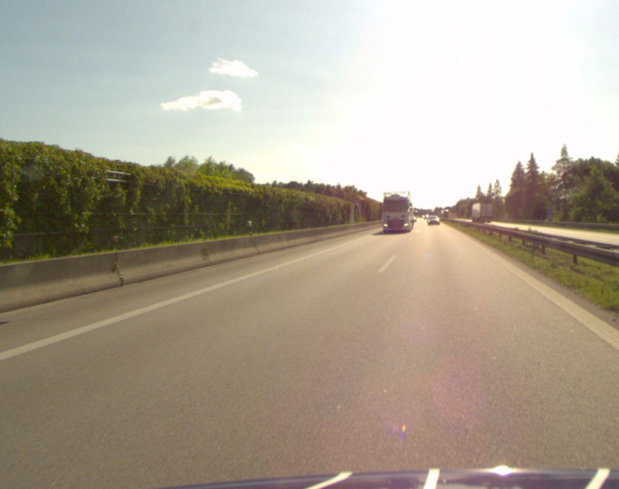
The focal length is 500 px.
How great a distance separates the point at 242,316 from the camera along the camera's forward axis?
9370 mm

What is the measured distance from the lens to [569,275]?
1106 cm

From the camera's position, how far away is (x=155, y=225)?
19328 millimetres

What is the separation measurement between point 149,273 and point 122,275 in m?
1.08

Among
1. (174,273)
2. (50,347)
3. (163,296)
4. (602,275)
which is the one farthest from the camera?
(174,273)

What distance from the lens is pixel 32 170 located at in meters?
14.0

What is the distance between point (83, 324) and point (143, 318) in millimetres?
899

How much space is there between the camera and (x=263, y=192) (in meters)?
29.4

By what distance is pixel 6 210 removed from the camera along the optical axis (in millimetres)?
13396

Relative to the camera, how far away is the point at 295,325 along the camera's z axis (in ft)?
27.0

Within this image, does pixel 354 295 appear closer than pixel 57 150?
Yes

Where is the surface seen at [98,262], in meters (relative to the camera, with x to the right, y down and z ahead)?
(-4.73, 0.38, 13.70)

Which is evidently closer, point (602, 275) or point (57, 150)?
point (602, 275)

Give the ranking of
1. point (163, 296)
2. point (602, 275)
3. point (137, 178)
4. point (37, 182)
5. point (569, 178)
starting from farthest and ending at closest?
point (569, 178) > point (137, 178) > point (37, 182) > point (163, 296) > point (602, 275)

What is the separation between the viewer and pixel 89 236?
16.4 metres

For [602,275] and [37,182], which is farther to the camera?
[37,182]

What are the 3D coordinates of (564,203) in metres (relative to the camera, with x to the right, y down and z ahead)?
(37.94, -5.98, 67.58)

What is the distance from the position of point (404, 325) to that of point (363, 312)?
1.34 m

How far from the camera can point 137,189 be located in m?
18.2

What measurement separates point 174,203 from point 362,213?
5029 cm

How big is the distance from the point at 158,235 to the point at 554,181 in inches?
2490

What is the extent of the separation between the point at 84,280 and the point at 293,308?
588 centimetres

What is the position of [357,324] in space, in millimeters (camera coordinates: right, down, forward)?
(830, 1240, 7905)
